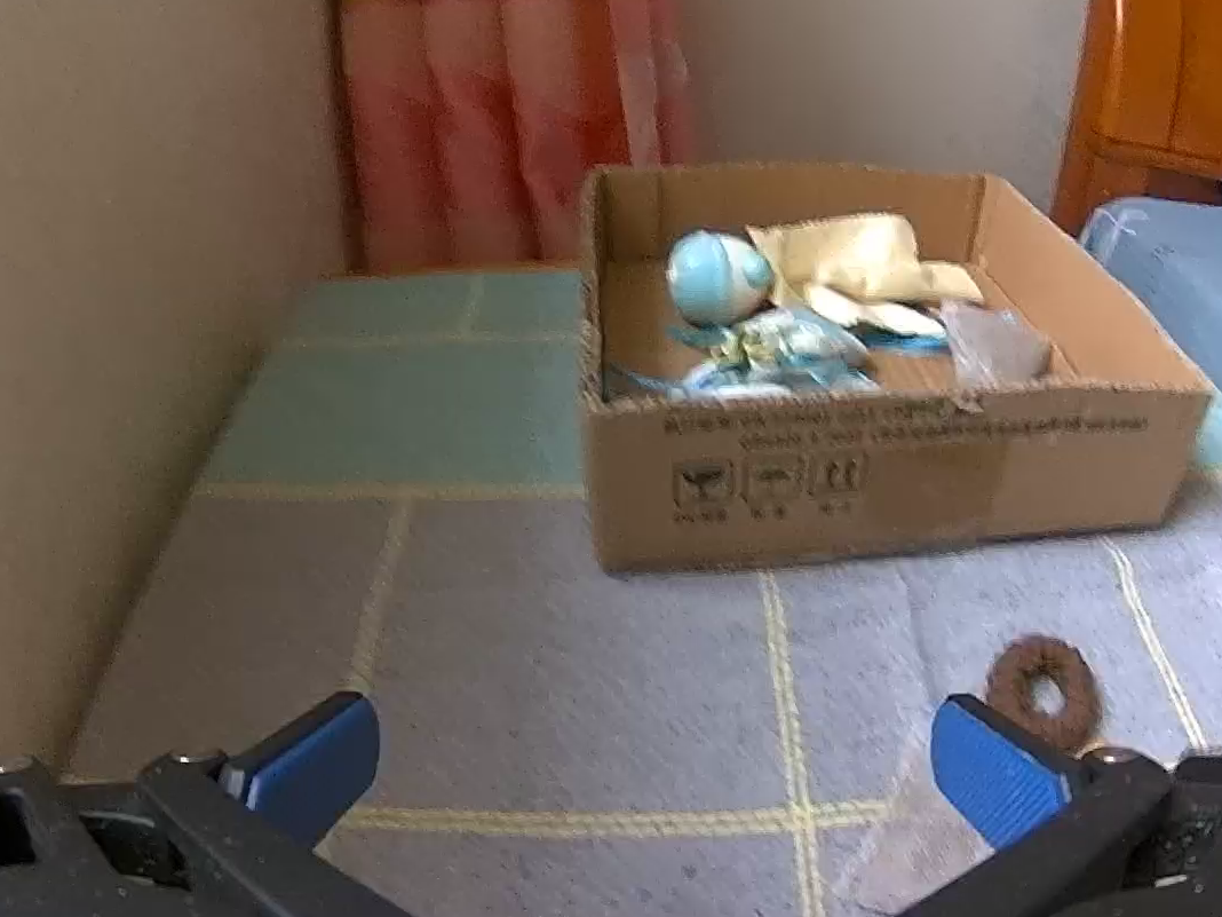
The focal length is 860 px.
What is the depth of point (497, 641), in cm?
29.7
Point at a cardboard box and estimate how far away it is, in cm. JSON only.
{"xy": [895, 475], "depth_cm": 30.0}
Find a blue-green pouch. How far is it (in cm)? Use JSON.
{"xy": [780, 344], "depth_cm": 35.5}
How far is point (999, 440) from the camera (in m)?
0.293
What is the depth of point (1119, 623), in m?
0.301
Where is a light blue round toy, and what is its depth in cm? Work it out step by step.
Pixel: (714, 277)
Edges: (665, 279), (775, 279)
Size in the image = 775 - 665 = 110 px
Actual size ≈ 5.4 cm
Distance = focal length · actual size / size in the image = 860 · 5.4 / 110 = 42.2 cm
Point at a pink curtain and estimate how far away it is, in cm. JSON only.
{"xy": [506, 74], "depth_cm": 67.0}
